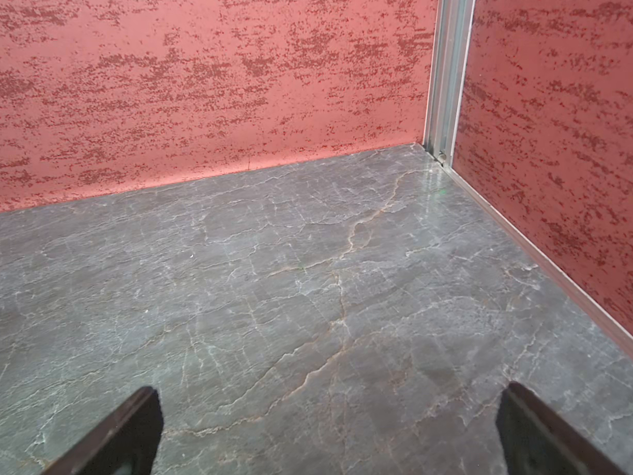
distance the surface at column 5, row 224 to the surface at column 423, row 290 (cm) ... 45
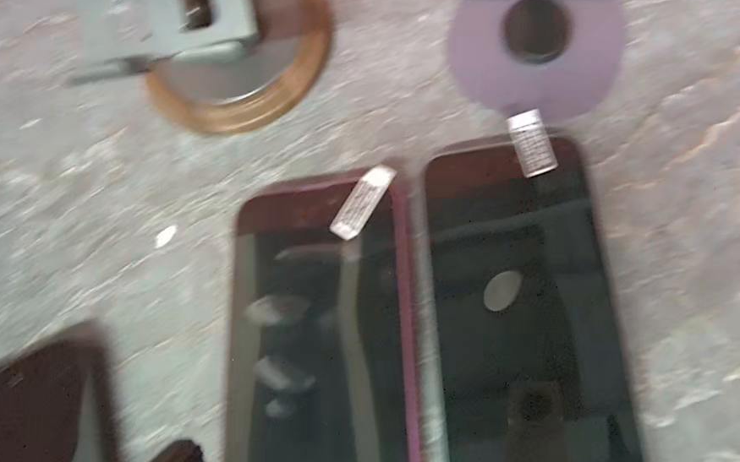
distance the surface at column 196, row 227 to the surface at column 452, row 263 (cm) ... 12
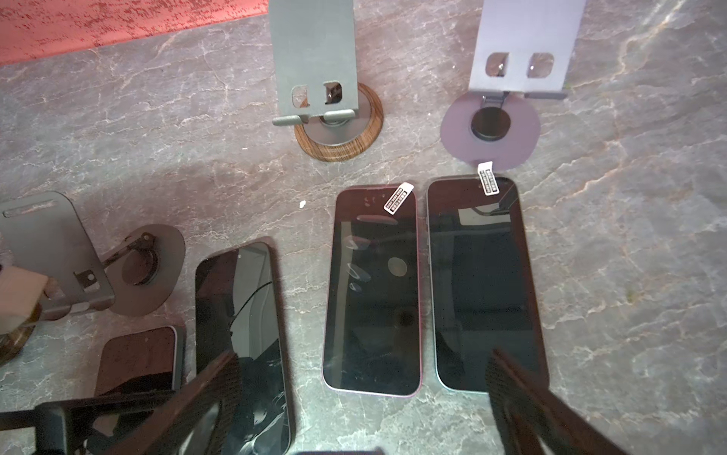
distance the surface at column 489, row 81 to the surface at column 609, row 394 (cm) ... 20
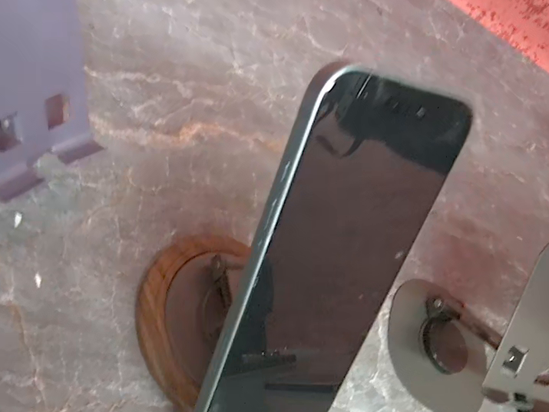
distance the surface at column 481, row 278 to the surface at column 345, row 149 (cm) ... 27
